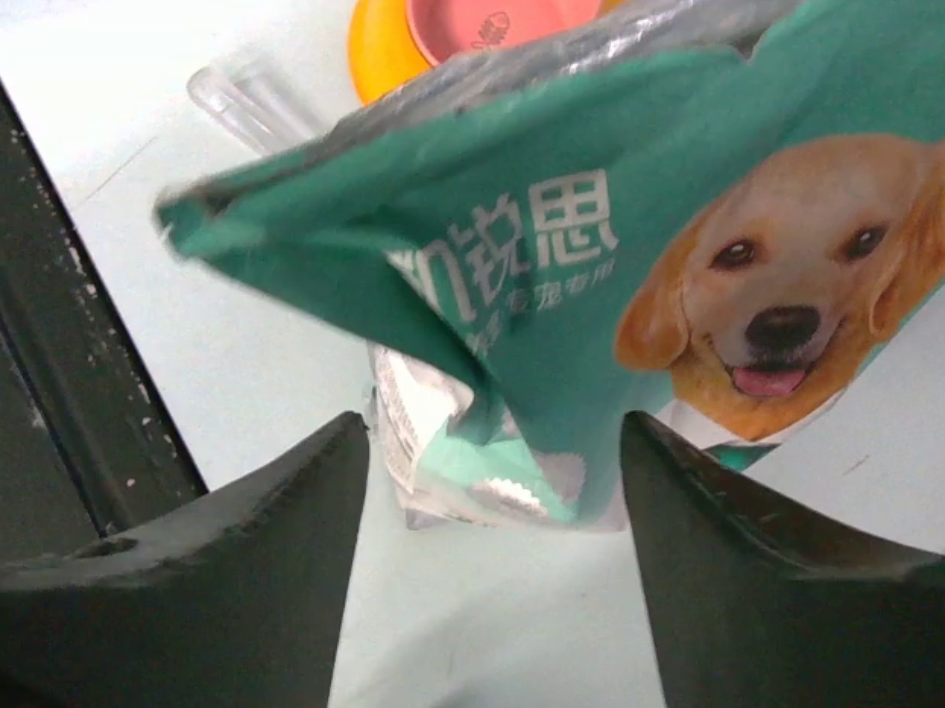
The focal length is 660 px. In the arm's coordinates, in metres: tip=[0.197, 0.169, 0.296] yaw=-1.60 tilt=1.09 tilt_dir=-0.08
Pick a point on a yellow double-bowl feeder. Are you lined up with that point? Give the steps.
Yellow double-bowl feeder: pixel (397, 47)
Going straight down, the gripper lands at: (452, 461)
Offset right in the image ≈ -0.041 m
Offset up in the image ≈ 0.275 m
Image right, in the arm's axes = (cos(yaw), sin(yaw)) = (cos(-1.60), sin(-1.60)) = (-0.029, -1.000)
Image up, in the arm's axes = (-sin(yaw), cos(yaw)) = (1.000, -0.029)
Move = offset right · image right + offset up · image up = -0.041 · (-0.029, -1.000) + 0.275 · (1.000, -0.029) = (0.276, 0.033) m
Target = tip + move = (0.197, 0.169) + (0.276, 0.033) = (0.473, 0.202) m
Length of the move = √(0.276² + 0.033²) = 0.278 m
Lined up (within 0.02 m)? 0.278 ≥ 0.02, so no
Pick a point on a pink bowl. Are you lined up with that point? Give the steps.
Pink bowl: pixel (468, 12)
Going straight down, the gripper lands at: (452, 461)
Offset right in the image ≈ 0.009 m
Offset up in the image ≈ 0.319 m
Image right, in the arm's axes = (cos(yaw), sin(yaw)) = (cos(-1.60), sin(-1.60)) = (-0.029, -1.000)
Image up, in the arm's axes = (-sin(yaw), cos(yaw)) = (1.000, -0.029)
Move = offset right · image right + offset up · image up = 0.009 · (-0.029, -1.000) + 0.319 · (1.000, -0.029) = (0.319, -0.018) m
Target = tip + move = (0.197, 0.169) + (0.319, -0.018) = (0.516, 0.151) m
Length of the move = √(0.319² + (-0.018)²) = 0.320 m
Lined up (within 0.02 m)? 0.320 ≥ 0.02, so no
